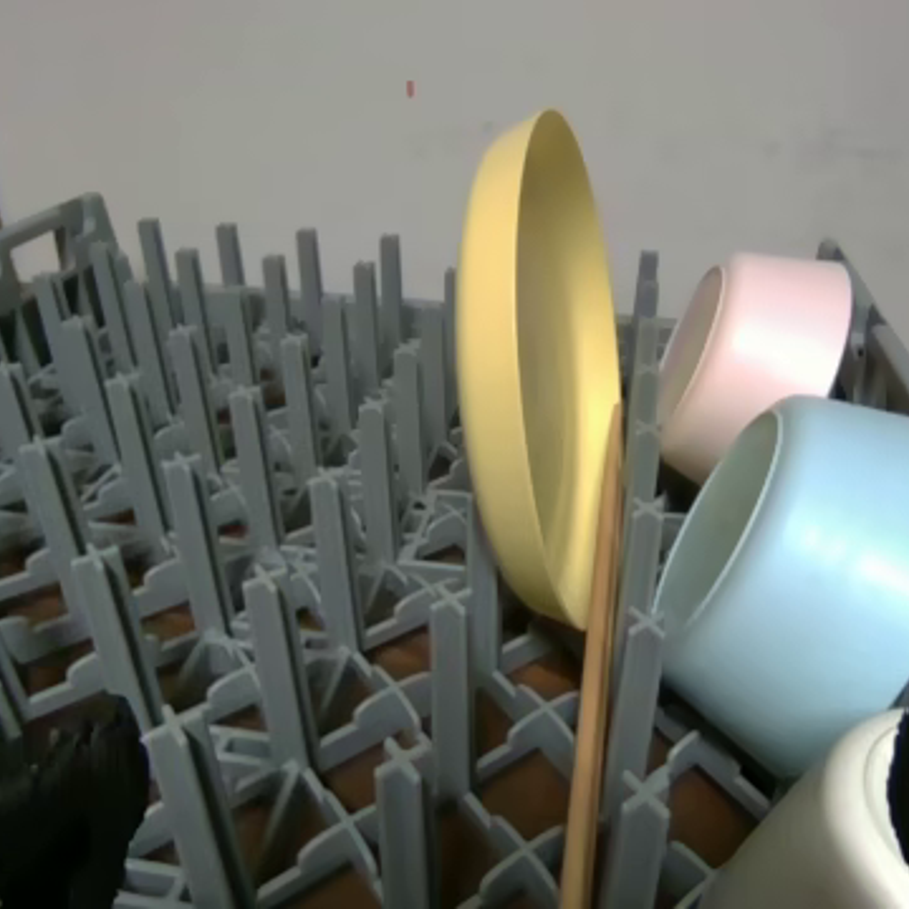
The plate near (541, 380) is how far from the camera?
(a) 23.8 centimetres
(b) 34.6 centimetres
(b) 34.6 centimetres
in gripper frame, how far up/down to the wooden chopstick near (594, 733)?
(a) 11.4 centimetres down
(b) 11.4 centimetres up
(a) 11.4 centimetres down
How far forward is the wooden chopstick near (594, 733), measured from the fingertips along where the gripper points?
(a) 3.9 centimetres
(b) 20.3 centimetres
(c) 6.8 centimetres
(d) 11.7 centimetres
(d) 11.7 centimetres
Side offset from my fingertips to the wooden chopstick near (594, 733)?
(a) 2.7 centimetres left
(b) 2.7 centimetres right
(b) 2.7 centimetres right
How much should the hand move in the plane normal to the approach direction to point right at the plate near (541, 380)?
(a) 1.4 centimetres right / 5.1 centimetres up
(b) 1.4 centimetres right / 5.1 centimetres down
(b) 1.4 centimetres right / 5.1 centimetres down
